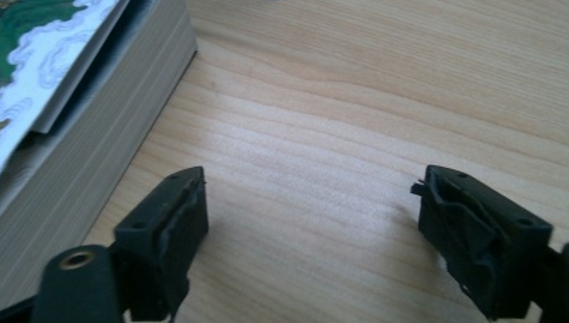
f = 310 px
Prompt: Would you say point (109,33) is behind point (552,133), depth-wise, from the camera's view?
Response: No

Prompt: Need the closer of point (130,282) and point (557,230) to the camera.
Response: Point (130,282)

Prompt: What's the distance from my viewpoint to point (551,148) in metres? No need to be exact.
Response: Around 0.12 m

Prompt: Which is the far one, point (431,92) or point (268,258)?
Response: Point (431,92)

